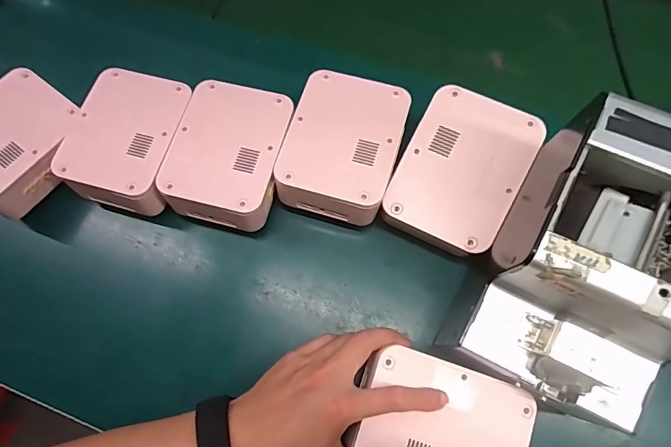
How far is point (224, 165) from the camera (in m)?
0.38
